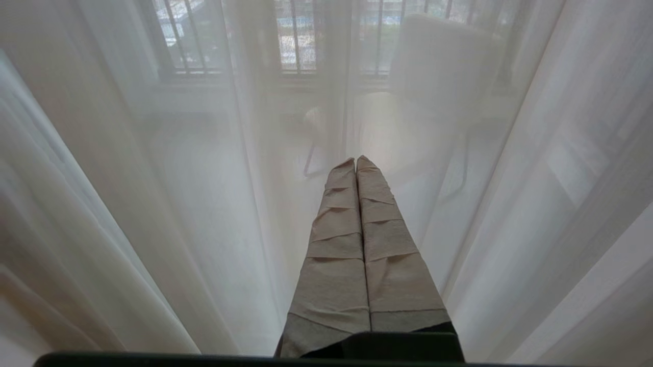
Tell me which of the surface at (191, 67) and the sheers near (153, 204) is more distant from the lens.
The sheers near (153, 204).
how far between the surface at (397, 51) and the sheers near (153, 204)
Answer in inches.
~17.3 inches.
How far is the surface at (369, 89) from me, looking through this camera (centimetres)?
~42.0 centimetres.
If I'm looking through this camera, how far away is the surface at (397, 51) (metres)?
~0.390 metres.
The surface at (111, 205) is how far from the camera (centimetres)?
~52.0 centimetres.
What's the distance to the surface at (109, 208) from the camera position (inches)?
~20.6 inches.
